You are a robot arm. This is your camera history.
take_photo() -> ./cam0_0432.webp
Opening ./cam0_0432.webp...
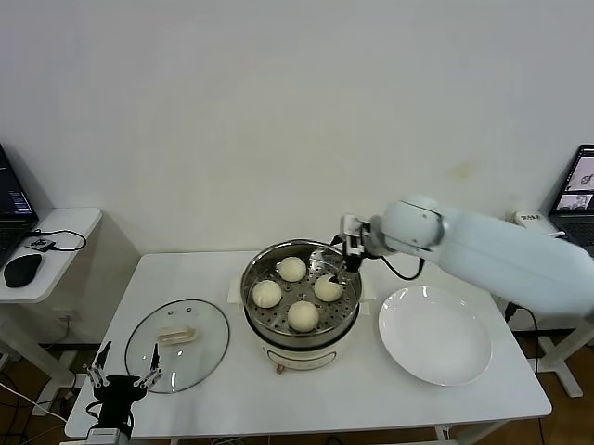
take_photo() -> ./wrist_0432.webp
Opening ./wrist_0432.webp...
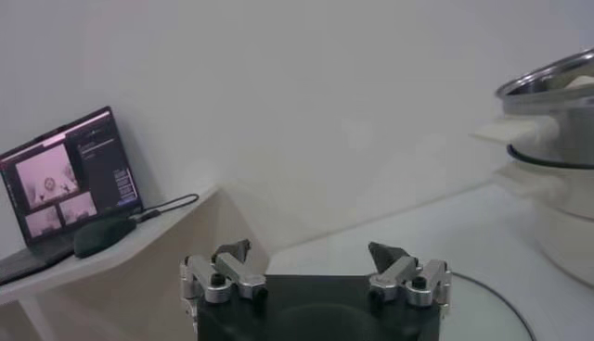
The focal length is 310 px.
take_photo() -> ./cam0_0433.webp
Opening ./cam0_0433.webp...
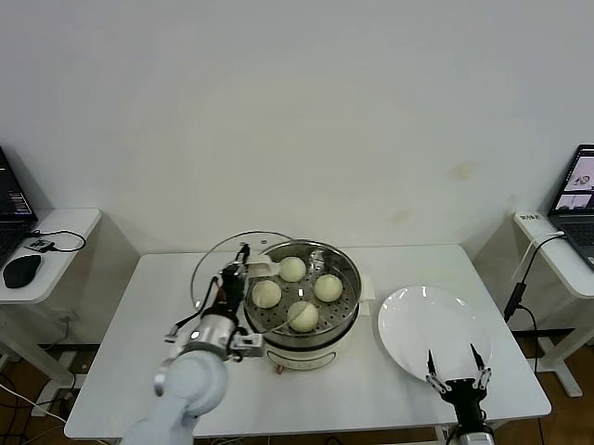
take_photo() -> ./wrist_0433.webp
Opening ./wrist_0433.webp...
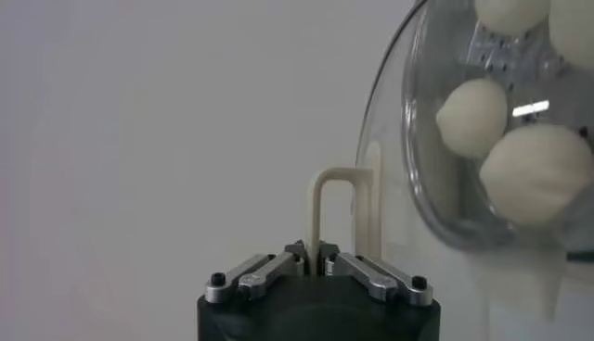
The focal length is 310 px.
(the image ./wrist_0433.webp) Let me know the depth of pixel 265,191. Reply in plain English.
The camera is 0.539 metres from pixel 265,191.
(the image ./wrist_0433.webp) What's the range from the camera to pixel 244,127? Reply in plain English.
About 0.543 metres from the camera.
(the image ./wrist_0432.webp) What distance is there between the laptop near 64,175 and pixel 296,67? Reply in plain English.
I'd say 0.630 metres.
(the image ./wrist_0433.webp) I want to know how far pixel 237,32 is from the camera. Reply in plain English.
That's 0.543 metres.
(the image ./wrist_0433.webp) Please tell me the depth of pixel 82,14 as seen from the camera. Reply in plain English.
Pixel 82,14 sits about 0.543 metres away.
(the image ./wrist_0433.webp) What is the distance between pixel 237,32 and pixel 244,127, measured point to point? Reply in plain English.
Straight line: 0.170 metres.
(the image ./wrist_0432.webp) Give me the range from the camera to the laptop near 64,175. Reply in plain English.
Depth: 0.751 metres.
